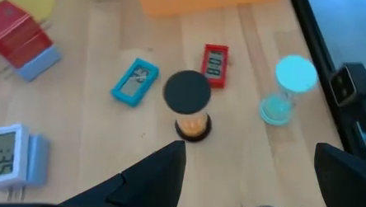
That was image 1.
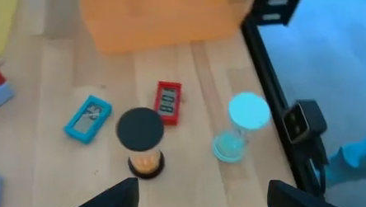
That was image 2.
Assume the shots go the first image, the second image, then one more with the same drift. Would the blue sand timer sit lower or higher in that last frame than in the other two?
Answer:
Lower.
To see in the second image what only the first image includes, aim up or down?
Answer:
Down.
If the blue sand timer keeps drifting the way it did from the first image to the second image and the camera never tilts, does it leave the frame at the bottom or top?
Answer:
Bottom.
